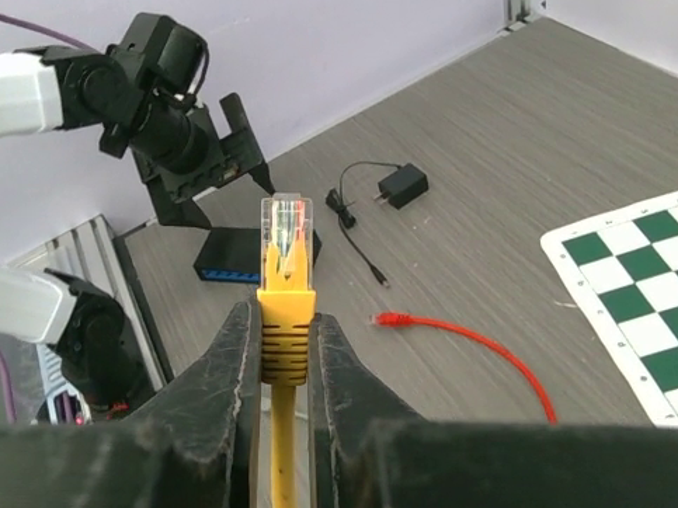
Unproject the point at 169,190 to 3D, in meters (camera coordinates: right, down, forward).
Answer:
(-0.180, -0.067, 0.629)

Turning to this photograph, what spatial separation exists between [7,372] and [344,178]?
48.0cm

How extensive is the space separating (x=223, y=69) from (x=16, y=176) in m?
0.31

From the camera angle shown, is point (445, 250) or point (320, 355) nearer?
point (320, 355)

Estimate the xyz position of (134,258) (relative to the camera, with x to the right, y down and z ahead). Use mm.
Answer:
(-273, 6, 792)

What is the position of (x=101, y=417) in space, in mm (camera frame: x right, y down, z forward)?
(-247, 170, 613)

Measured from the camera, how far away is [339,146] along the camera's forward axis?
84.2 centimetres

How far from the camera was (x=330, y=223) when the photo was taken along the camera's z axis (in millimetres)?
745

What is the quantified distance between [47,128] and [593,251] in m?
0.52

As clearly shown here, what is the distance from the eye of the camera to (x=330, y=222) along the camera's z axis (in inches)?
29.43

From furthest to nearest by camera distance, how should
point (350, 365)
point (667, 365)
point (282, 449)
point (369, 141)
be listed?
point (369, 141), point (667, 365), point (282, 449), point (350, 365)

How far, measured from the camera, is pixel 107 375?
0.58m

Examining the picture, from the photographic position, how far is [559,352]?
0.56 meters

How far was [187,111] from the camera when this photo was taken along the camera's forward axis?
0.60 metres

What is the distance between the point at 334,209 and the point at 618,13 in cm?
46.8

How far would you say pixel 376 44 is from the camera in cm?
91.5

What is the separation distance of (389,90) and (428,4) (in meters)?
0.14

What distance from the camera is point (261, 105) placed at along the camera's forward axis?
88.7 cm

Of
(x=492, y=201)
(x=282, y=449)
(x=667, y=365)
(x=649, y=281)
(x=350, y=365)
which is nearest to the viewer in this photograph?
(x=350, y=365)

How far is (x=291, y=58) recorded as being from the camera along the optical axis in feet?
2.83

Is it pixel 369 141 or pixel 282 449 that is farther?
pixel 369 141

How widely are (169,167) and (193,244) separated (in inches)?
7.57
